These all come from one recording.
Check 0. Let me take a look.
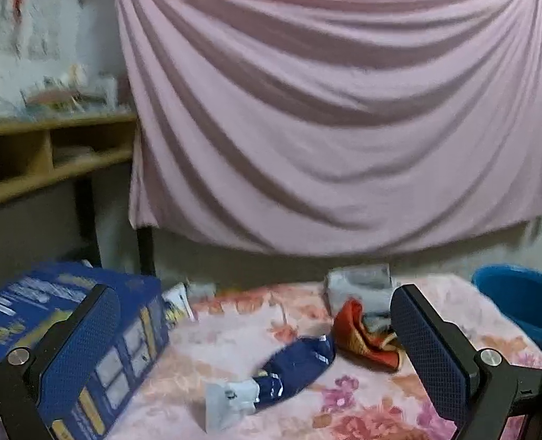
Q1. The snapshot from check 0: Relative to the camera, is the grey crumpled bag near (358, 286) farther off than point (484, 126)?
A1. no

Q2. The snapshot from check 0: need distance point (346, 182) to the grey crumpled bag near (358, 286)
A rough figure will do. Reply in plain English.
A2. Around 30 inches.

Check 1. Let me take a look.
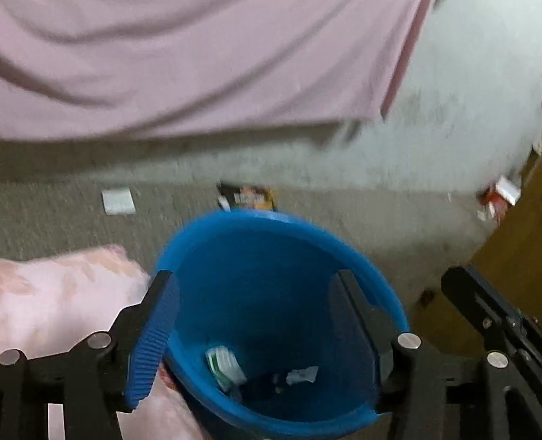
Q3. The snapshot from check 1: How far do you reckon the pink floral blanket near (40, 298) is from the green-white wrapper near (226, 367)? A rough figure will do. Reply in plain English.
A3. About 14 inches.

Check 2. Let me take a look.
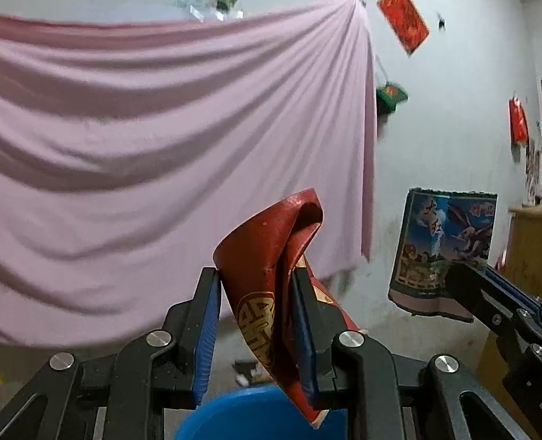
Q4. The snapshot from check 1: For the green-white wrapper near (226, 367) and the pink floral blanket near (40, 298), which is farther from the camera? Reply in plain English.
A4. The green-white wrapper, I'd say.

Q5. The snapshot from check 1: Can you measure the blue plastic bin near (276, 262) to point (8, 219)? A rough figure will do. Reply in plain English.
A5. approx 32 inches

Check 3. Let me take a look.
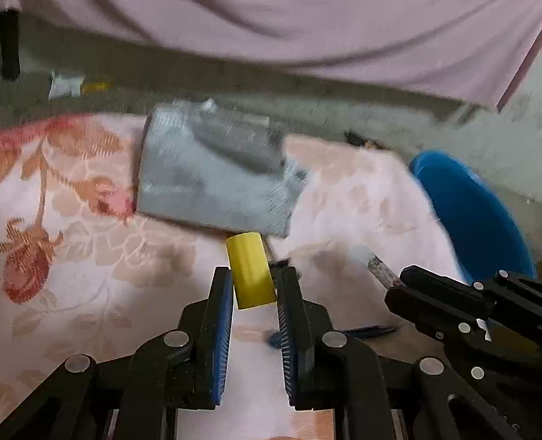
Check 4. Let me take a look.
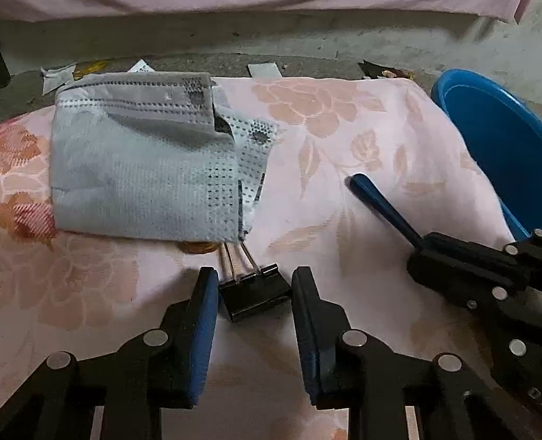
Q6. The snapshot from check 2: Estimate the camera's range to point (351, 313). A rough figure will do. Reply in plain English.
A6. It's 55 inches away.

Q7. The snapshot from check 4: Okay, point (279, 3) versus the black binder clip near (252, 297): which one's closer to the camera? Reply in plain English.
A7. The black binder clip near (252, 297) is closest.

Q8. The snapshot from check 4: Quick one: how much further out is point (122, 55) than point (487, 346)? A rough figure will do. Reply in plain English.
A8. Around 29 inches, I think.

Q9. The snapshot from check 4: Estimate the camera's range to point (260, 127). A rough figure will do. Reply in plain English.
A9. The depth is 4 inches.

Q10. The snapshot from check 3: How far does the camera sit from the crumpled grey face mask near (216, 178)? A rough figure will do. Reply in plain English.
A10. Looks like 6 inches.

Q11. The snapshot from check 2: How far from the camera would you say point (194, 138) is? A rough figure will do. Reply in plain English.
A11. 36 inches, roughly.

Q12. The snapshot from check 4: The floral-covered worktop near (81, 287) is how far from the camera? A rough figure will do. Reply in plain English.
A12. The floral-covered worktop near (81, 287) sits about 4 inches away.

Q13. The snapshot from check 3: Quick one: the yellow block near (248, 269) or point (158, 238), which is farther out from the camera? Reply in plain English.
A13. It would be point (158, 238).

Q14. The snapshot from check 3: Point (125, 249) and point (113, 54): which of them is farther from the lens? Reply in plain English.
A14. Point (113, 54) is the farther one.

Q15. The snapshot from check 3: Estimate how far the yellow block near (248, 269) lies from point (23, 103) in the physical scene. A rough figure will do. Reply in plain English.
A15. The distance is about 40 inches.

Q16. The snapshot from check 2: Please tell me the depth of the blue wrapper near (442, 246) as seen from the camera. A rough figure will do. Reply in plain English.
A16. Approximately 5 inches.

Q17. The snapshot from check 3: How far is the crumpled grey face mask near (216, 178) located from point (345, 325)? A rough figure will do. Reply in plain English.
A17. ~4 inches

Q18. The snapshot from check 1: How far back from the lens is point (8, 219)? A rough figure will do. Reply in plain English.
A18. Roughly 28 inches.

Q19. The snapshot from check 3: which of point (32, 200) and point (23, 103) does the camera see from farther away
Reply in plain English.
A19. point (23, 103)

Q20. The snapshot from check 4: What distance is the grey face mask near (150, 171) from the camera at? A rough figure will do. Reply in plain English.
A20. Approximately 4 inches.

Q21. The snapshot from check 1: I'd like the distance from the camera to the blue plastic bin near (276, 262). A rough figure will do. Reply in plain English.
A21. Maybe 17 inches.

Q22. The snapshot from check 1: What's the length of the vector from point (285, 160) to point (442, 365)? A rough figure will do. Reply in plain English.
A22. roughly 47 inches

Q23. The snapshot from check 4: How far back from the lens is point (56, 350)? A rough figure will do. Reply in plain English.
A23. Roughly 4 inches.

